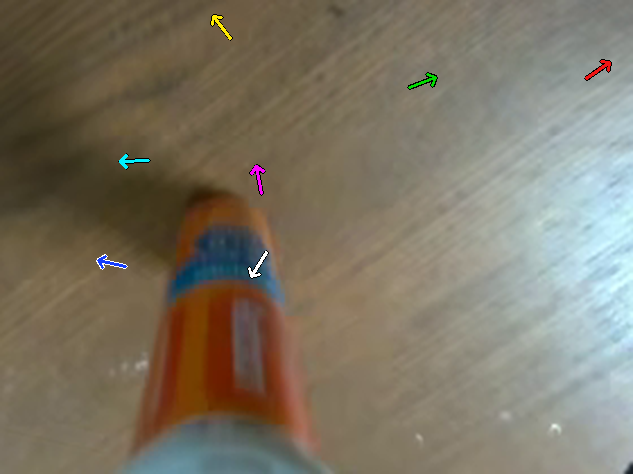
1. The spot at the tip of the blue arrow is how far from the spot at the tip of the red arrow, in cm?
15.6 cm
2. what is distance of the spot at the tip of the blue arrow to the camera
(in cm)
21.2 cm
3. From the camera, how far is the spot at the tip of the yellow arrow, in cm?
19.7 cm
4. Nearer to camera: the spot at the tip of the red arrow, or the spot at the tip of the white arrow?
The spot at the tip of the white arrow
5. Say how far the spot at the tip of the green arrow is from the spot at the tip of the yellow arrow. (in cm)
6.3 cm
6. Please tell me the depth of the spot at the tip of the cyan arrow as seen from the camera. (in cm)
20.5 cm
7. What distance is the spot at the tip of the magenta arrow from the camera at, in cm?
21.0 cm
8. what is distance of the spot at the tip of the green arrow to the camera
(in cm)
20.9 cm
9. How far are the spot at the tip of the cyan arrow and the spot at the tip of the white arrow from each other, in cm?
7.3 cm
